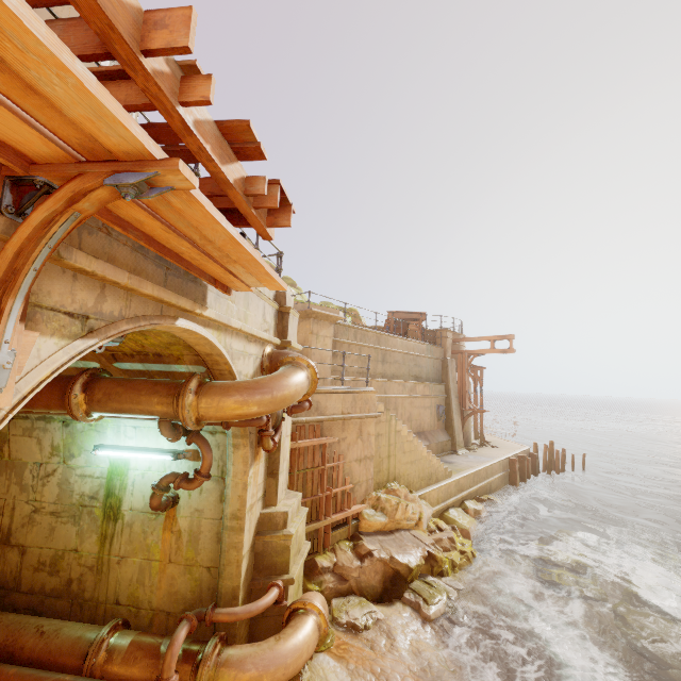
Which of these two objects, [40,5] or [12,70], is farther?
[40,5]

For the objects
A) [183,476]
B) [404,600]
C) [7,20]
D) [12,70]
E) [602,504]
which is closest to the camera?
[7,20]

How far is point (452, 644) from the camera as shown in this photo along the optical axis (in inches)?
276

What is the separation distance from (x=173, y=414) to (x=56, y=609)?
13.6 ft

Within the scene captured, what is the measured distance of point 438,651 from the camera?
263 inches

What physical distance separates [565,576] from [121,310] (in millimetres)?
13164

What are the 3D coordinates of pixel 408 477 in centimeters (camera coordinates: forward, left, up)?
(1123, -223, -451)

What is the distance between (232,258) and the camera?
9.61 ft

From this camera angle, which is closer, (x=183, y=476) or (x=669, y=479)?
(x=183, y=476)

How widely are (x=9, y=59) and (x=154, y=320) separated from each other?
2.04 meters

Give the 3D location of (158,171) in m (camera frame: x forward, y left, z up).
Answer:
(1.65, 0.88, 0.82)

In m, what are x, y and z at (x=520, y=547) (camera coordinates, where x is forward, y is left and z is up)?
(11.82, -6.26, -7.18)

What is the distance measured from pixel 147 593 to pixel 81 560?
122 centimetres

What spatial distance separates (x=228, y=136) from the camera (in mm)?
2568

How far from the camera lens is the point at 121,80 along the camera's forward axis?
6.78 feet

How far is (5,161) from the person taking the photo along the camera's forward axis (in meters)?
1.61

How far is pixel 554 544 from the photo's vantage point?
12.1 m

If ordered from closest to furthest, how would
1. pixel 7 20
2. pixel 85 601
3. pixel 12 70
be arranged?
pixel 7 20 → pixel 12 70 → pixel 85 601

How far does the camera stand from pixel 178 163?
1.62 meters

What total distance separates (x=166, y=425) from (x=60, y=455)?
109 inches

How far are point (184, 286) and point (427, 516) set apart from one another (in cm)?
1068

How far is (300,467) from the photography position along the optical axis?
7723 millimetres

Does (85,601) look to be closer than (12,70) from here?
No
